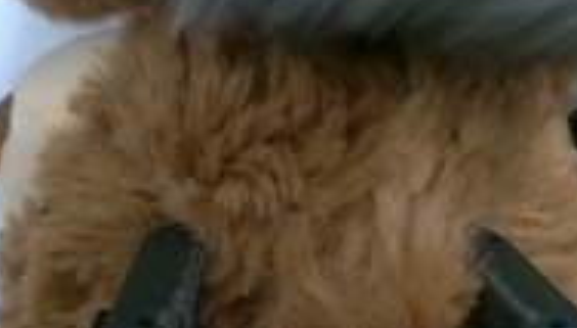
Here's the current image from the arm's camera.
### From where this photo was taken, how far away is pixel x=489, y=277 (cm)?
around 8.7 cm

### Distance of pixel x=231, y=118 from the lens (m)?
around 0.096 m

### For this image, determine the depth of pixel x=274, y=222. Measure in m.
around 0.091 m

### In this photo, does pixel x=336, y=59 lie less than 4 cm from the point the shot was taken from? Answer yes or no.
no

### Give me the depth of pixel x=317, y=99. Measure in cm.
around 9.7 cm

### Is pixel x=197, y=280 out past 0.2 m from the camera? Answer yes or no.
no

